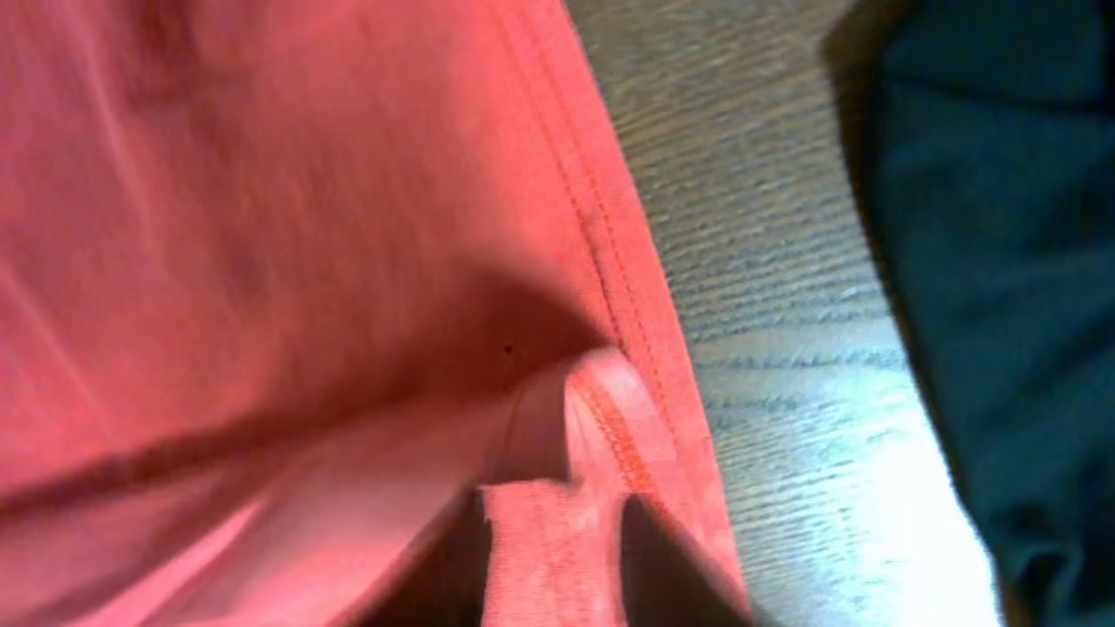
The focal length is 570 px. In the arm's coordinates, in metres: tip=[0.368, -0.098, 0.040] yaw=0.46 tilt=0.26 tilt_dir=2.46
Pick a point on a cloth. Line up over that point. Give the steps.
Cloth: pixel (338, 321)
Going straight down, the gripper lands at: (570, 431)
Error right in the picture ≈ -0.058 m
Error up in the picture ≈ 0.023 m
Picture right, in the arm's axes = (cos(yaw), sin(yaw)) = (cos(0.46), sin(0.46)) = (0.896, 0.444)
Picture up, in the arm's axes = (-sin(yaw), cos(yaw)) = (-0.444, 0.896)
Move = error right × picture right + error up × picture up = -0.058 × (0.896, 0.444) + 0.023 × (-0.444, 0.896) = (-0.062, -0.005) m
New position = tip + move = (0.368, -0.098) + (-0.062, -0.005) = (0.306, -0.103) m
Distance to move = √((-0.062)² + (-0.005)²) = 0.062 m
Lined up to begin with (within 0.02 m)? 0.062 ≥ 0.02, so no
